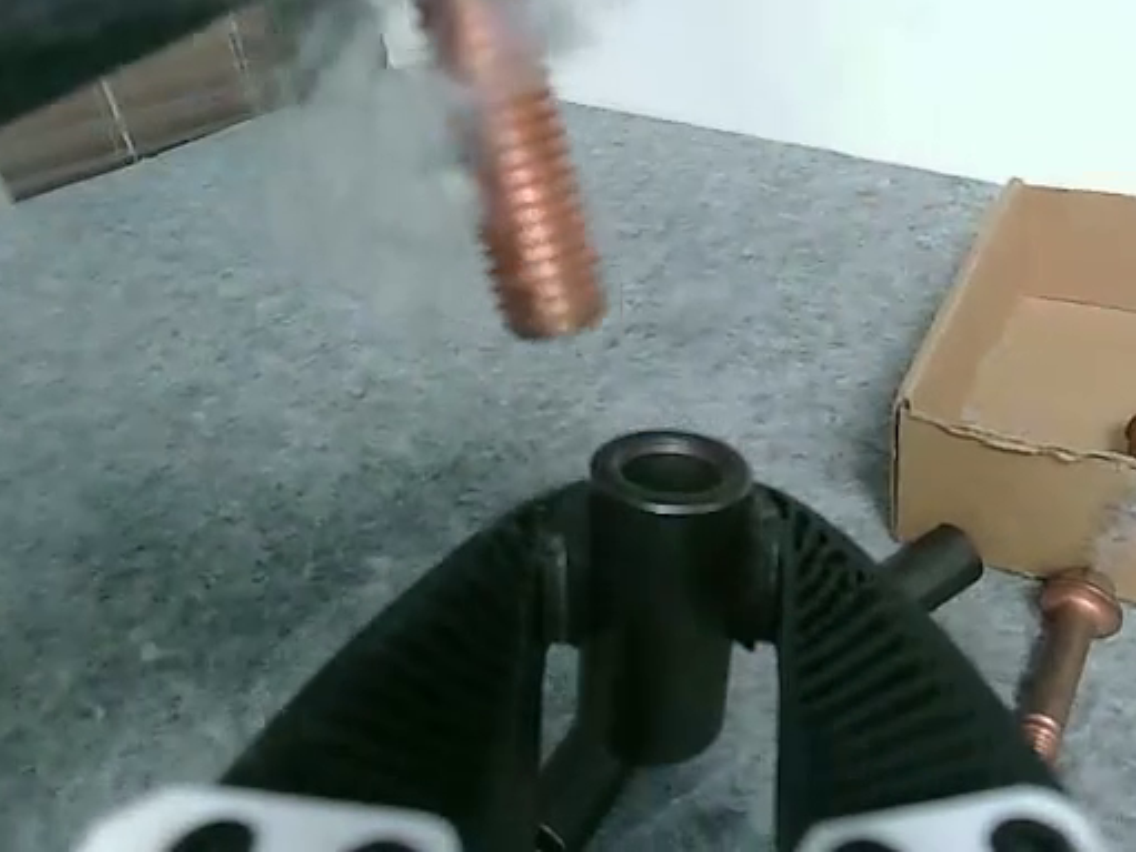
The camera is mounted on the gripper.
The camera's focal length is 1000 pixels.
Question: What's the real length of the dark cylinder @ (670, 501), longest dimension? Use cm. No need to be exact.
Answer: About 4 cm.

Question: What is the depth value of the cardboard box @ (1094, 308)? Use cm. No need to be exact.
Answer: Roughly 39 cm.

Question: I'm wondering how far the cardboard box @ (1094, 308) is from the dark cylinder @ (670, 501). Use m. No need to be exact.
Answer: The distance is about 0.32 m.

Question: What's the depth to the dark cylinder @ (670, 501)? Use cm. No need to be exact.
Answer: Its depth is about 11 cm.

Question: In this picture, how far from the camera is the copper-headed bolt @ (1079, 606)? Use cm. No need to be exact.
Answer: Roughly 26 cm from the viewpoint.

